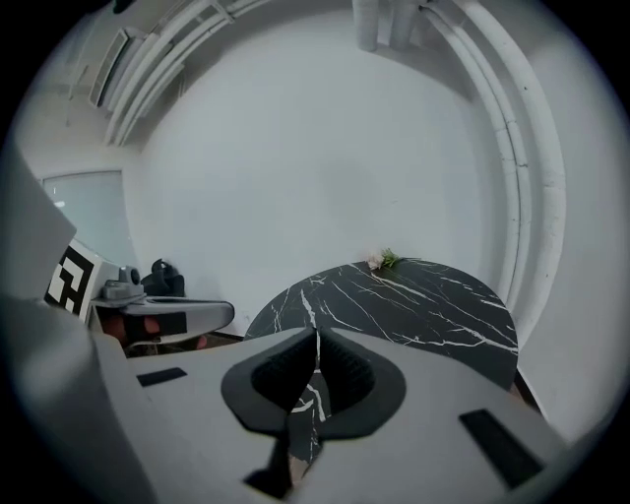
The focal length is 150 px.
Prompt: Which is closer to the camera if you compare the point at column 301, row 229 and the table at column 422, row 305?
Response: the table at column 422, row 305

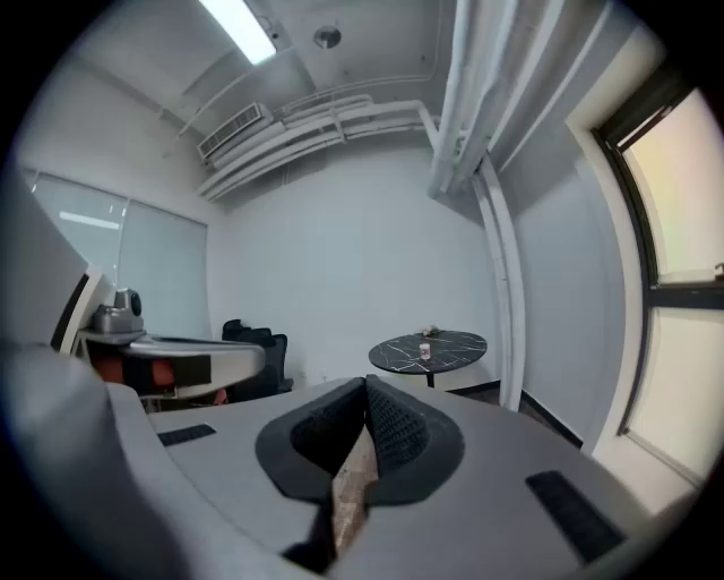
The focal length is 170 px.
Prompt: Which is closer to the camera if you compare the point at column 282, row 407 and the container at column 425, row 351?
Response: the point at column 282, row 407

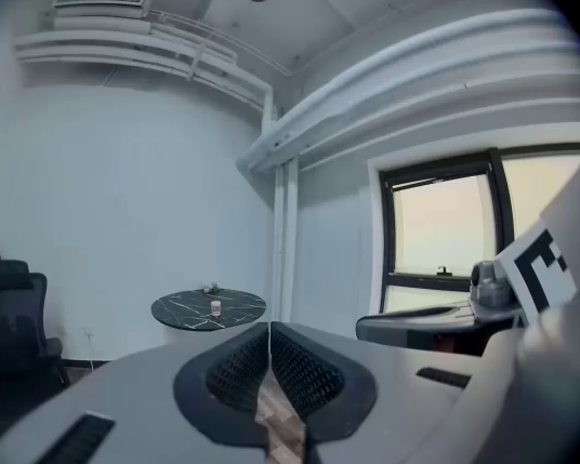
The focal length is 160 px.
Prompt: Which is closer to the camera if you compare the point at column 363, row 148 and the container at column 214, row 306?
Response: the container at column 214, row 306

